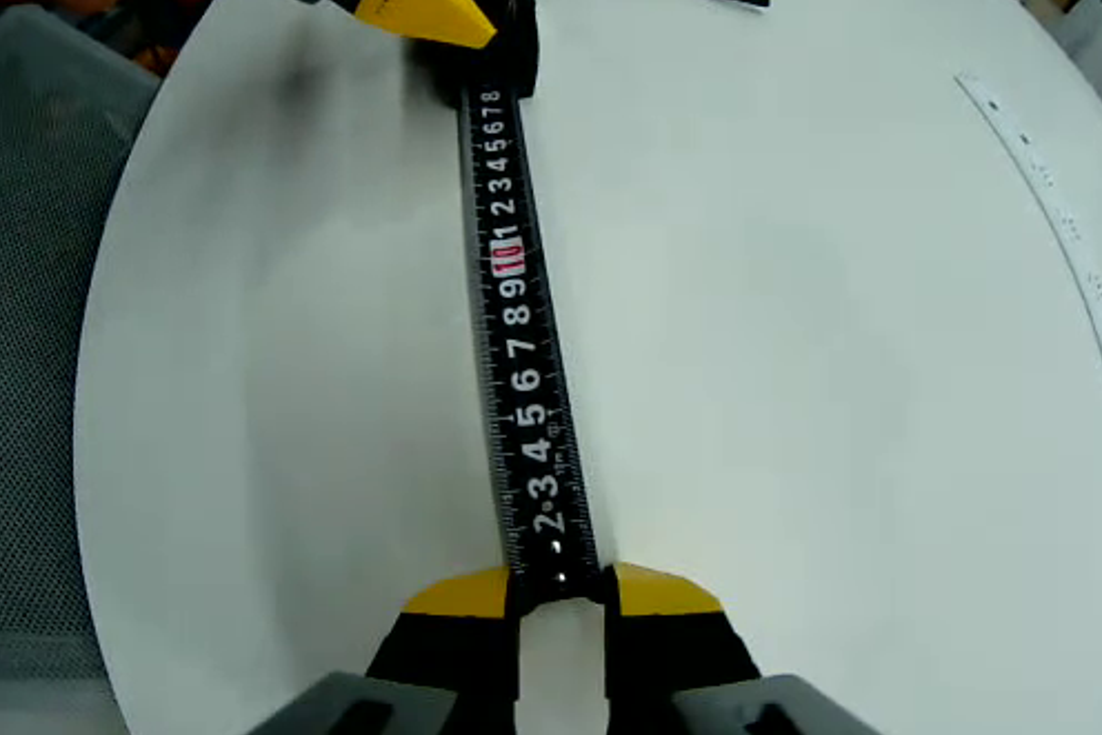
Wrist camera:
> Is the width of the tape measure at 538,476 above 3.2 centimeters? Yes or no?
No.
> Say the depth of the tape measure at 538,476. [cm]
11.7 centimeters.
